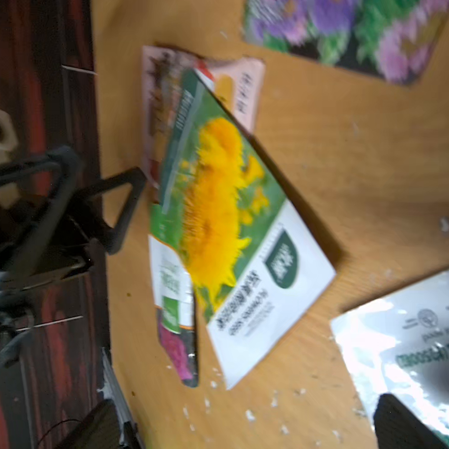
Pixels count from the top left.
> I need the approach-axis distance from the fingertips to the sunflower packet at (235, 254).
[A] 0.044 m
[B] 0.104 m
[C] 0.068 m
B
